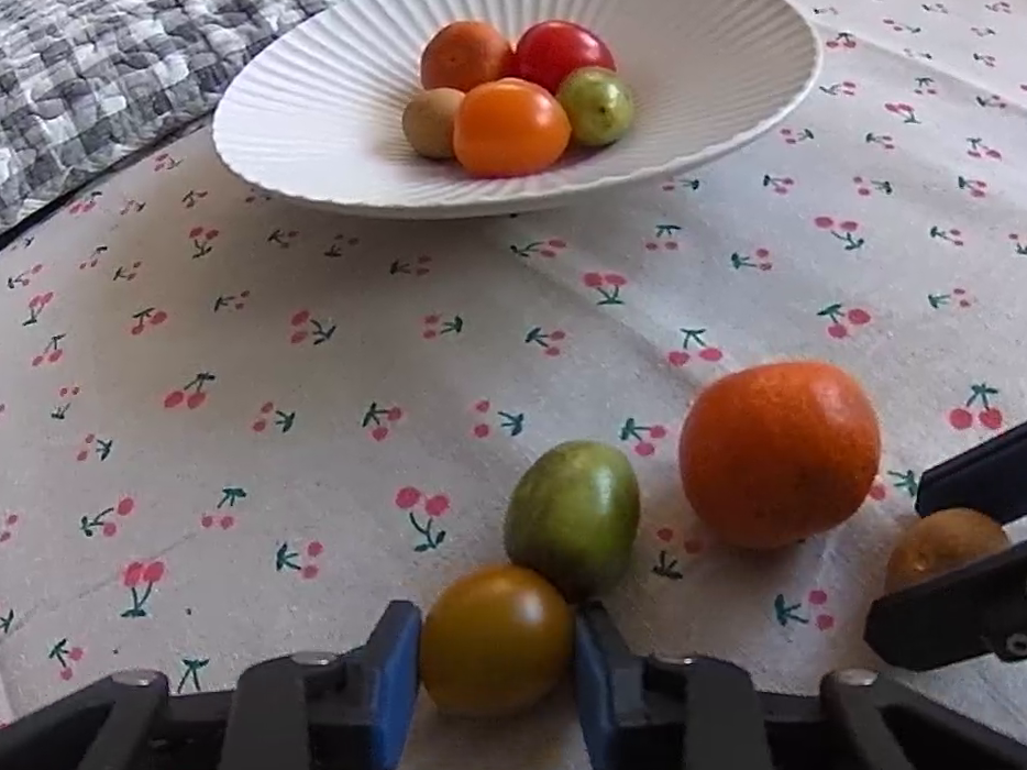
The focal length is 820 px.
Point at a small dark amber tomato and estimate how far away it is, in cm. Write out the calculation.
Pixel: (496, 641)
Edges: (494, 717), (500, 564)
Apparent size = √((500 − 494)² + (717 − 564)²) = 153 px
Real size ≈ 2.9 cm
Distance from the camera = focal length × real size / apparent size = 820 × 2.9 / 153 = 15.5 cm
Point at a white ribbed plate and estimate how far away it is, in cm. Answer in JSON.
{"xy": [311, 130], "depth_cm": 28.0}
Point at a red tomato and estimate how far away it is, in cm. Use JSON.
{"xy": [564, 53], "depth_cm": 27.6}
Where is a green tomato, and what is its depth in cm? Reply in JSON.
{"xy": [575, 520], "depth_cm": 15.8}
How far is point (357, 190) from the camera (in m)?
0.240
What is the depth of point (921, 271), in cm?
21.7
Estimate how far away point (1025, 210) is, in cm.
22.6
